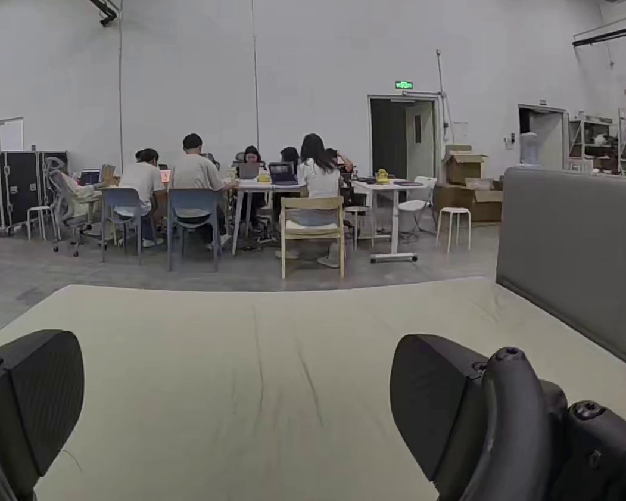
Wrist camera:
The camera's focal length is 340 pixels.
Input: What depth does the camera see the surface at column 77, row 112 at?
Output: 5.008 m
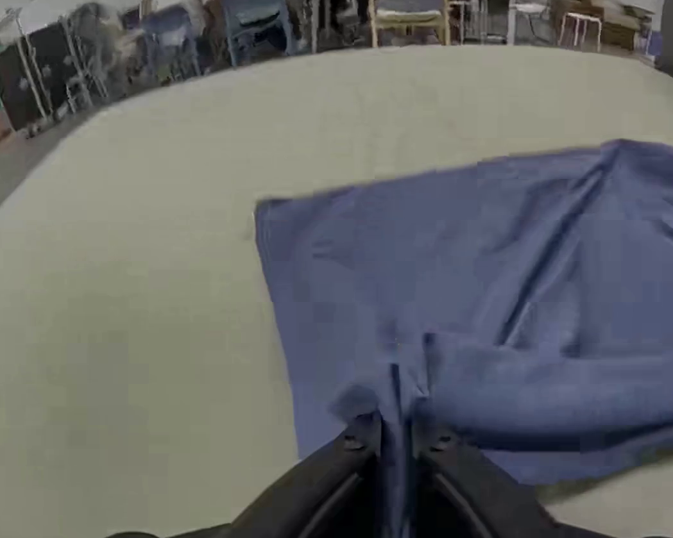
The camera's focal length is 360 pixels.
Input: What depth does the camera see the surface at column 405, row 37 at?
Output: 2.435 m
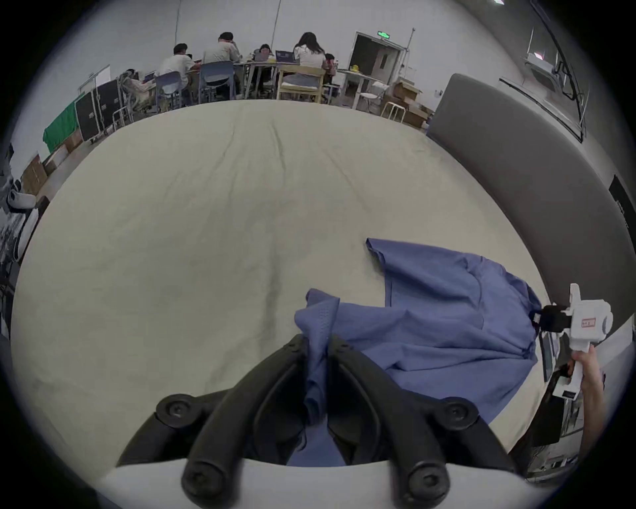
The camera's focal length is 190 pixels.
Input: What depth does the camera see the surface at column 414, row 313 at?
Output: 0.177 m
